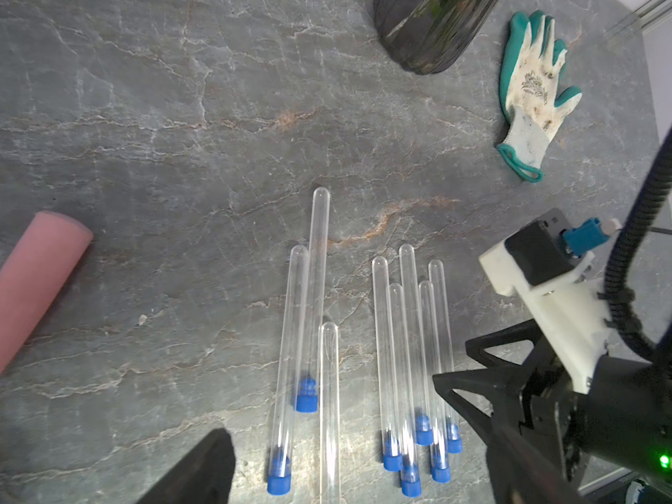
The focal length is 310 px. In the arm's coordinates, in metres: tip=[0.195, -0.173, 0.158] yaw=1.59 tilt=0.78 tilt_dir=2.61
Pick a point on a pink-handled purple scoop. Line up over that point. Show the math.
Pink-handled purple scoop: pixel (4, 315)
Where the gripper would land: (261, 382)
Gap right in the picture ≈ -0.129 m
Gap up in the picture ≈ 0.040 m
Picture right, in the arm's axes = (cos(yaw), sin(yaw)) = (cos(1.59), sin(1.59)) = (-0.019, 1.000)
Picture up, in the arm's axes = (-sin(yaw), cos(yaw)) = (-1.000, -0.019)
Move = gap right · picture right + gap up · picture up = -0.129 · (-0.019, 1.000) + 0.040 · (-1.000, -0.019) = (-0.038, -0.130) m
Target = tip + move = (0.195, -0.173) + (-0.038, -0.130) = (0.157, -0.303) m
Length of the move = √((-0.038)² + (-0.130)²) = 0.135 m
Lined up before moving (within 0.02 m)? 0.135 ≥ 0.02, so no
